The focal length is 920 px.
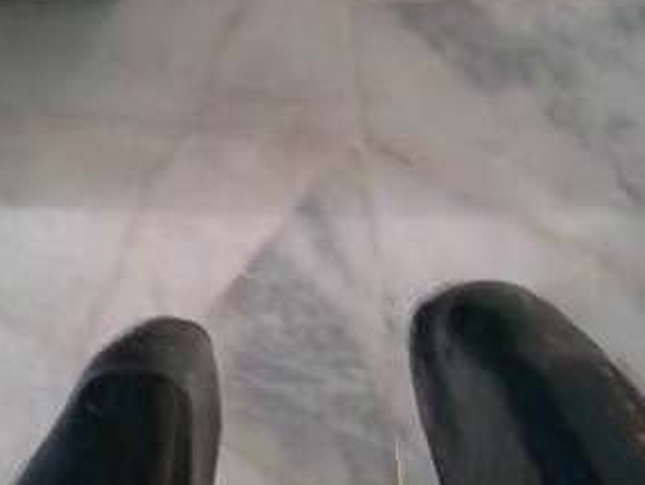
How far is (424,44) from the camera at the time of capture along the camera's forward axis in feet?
2.35

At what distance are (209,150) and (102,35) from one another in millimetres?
116

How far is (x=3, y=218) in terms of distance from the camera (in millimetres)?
630

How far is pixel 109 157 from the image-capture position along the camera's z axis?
0.65 metres

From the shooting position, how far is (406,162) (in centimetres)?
69.9

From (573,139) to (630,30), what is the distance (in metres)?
0.10

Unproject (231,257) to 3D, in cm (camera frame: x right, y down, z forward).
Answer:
(-6.7, 1.0, 66.2)

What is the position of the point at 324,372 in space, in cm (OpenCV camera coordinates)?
(0.0, 9.3, 66.3)

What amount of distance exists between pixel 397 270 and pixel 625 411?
2.010 ft

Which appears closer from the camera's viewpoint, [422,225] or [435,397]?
[435,397]

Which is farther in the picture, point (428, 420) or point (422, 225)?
point (422, 225)

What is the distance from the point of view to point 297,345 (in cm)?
66.2

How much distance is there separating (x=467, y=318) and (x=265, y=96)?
1.985ft

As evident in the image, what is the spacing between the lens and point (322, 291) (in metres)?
0.67

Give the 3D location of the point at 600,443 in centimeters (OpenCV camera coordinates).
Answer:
(2.0, 1.5, 7.0)

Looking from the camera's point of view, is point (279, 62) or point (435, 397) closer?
point (435, 397)

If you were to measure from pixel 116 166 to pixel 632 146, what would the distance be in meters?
0.39

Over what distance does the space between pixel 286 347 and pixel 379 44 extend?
237mm

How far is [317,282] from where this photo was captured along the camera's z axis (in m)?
0.67

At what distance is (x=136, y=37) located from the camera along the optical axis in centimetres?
67.1

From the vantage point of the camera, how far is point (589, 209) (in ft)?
2.37
